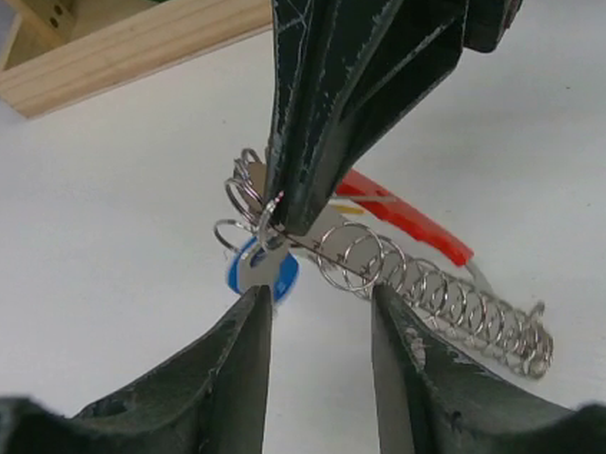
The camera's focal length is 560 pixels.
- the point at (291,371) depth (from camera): 32cm
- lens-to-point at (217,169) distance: 43cm
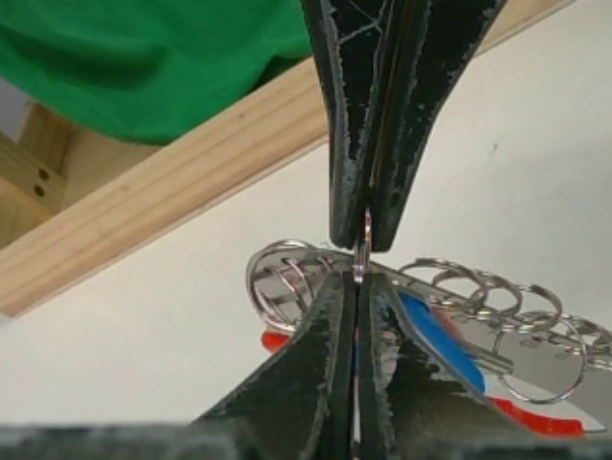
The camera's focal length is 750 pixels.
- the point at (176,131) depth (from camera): 56cm
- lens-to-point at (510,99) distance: 42cm
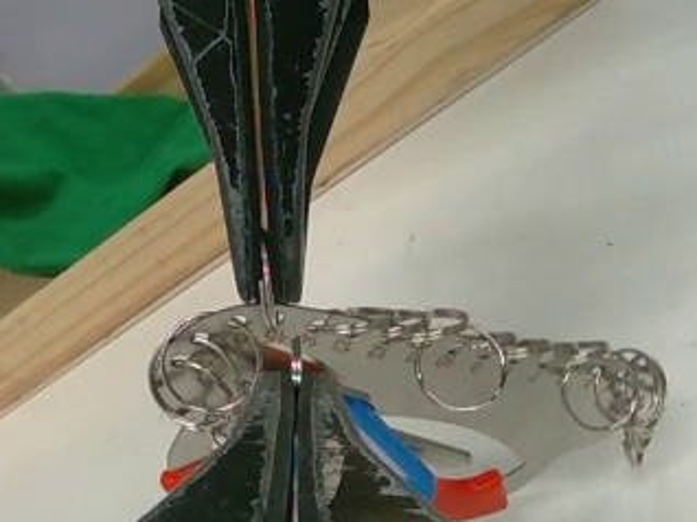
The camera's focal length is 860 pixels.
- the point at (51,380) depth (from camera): 56cm
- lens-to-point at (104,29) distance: 82cm
